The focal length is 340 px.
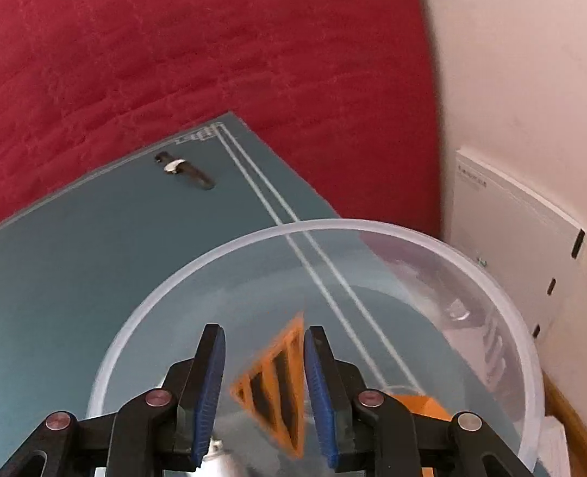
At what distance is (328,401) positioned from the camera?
0.251 ft

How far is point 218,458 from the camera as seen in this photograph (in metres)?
0.118

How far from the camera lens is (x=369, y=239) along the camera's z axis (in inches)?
8.40

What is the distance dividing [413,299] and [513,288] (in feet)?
2.325

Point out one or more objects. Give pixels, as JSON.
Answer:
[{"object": "orange slotted triangle", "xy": [277, 395]}]

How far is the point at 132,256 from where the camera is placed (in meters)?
0.303

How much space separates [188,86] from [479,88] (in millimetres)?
617

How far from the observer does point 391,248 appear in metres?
0.207

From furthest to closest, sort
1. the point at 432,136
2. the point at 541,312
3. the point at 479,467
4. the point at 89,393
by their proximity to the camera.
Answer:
1. the point at 432,136
2. the point at 541,312
3. the point at 89,393
4. the point at 479,467

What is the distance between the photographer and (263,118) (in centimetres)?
62.6

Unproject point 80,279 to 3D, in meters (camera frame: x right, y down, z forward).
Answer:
(-0.218, 0.042, 0.291)

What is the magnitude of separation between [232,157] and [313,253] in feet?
0.827

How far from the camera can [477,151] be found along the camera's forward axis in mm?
711

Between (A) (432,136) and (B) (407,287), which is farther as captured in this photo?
(A) (432,136)

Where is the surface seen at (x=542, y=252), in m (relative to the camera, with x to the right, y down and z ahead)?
(0.548, 0.027, 0.583)

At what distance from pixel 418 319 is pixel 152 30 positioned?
1.964ft

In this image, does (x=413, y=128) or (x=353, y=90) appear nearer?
(x=353, y=90)

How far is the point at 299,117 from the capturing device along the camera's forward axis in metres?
0.649
